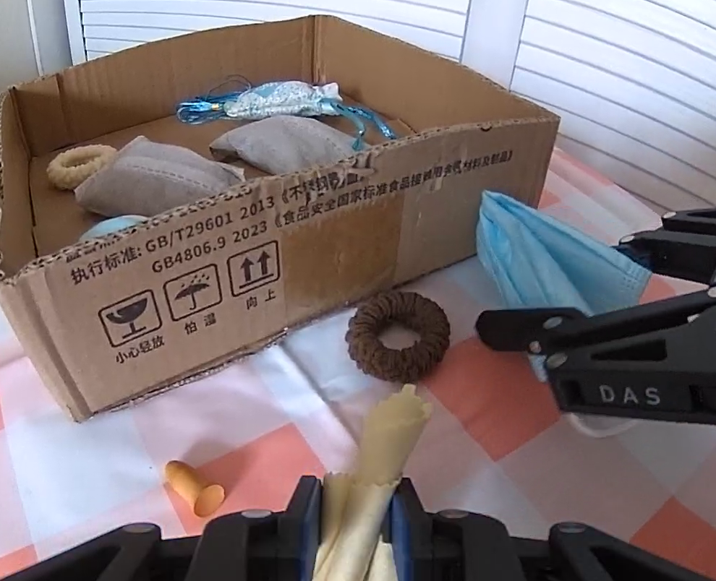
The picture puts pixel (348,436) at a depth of 19.9 cm.
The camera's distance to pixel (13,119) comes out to 29.3 cm.
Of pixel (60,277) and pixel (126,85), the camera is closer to pixel (60,277).
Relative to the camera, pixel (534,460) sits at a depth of 19.4 cm.
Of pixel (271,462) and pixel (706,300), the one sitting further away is pixel (271,462).
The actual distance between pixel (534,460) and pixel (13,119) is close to 36.2 cm.
